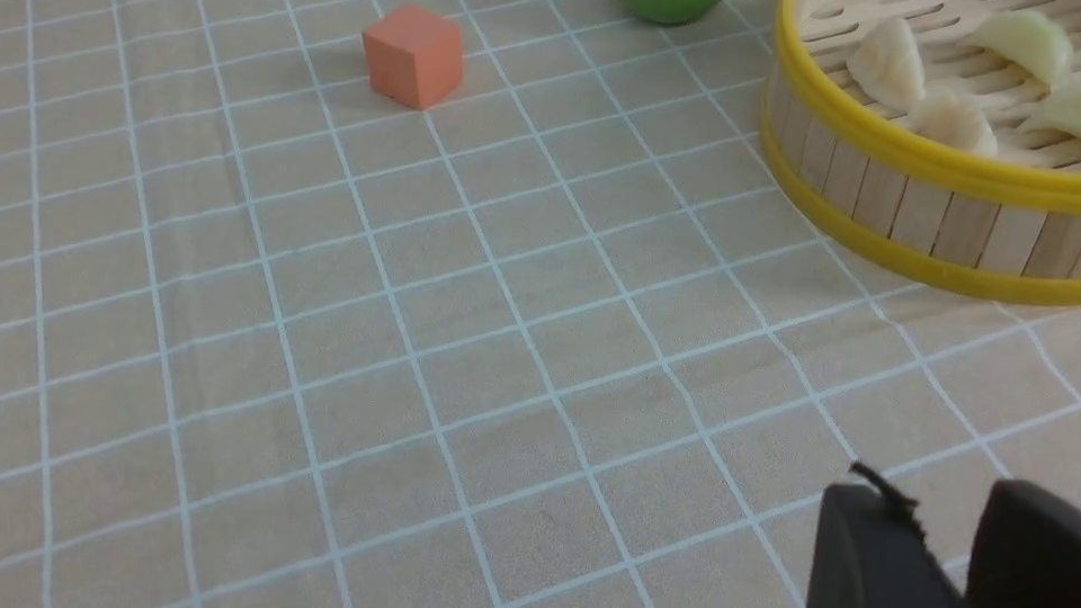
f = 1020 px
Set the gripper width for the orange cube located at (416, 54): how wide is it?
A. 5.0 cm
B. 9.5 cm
A. 5.0 cm
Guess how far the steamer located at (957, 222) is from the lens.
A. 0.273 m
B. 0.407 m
B. 0.407 m
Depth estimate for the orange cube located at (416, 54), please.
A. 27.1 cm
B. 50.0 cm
B. 50.0 cm
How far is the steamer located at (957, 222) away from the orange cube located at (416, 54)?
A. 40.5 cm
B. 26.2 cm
B. 26.2 cm
